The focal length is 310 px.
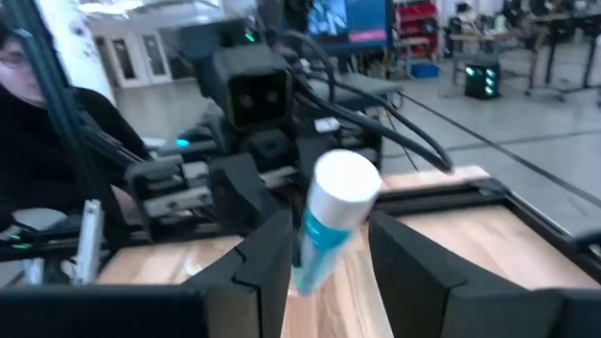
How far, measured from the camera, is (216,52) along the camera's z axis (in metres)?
0.225

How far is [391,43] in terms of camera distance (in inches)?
30.14

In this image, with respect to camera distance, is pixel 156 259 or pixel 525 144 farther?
pixel 525 144

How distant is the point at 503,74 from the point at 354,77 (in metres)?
4.480

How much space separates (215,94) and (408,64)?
646.9cm

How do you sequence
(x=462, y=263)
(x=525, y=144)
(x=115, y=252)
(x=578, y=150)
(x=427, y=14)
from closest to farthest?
(x=462, y=263), (x=115, y=252), (x=578, y=150), (x=525, y=144), (x=427, y=14)

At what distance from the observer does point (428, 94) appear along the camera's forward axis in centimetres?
498.7

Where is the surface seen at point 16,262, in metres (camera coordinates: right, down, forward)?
(-0.556, 0.184, 0.606)

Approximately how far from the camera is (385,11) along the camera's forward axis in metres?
0.740

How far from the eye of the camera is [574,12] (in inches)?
142.92

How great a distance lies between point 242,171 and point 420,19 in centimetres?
633.1

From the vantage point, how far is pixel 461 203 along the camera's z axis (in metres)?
0.570

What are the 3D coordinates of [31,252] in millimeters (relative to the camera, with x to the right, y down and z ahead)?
(-525, 162, 601)

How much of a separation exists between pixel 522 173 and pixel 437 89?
10.335 ft

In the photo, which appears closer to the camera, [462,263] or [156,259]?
[462,263]

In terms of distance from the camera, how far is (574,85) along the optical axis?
388.6 cm

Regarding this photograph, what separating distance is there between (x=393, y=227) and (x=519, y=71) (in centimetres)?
573.5

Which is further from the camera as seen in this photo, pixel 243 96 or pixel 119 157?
pixel 119 157

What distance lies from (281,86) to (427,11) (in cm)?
630.8

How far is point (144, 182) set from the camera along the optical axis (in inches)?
7.57

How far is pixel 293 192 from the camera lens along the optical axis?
22.5 centimetres

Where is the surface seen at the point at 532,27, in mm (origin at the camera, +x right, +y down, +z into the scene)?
(3077, -1881, 4079)

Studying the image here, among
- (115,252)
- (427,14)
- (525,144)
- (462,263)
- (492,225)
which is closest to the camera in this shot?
(462,263)
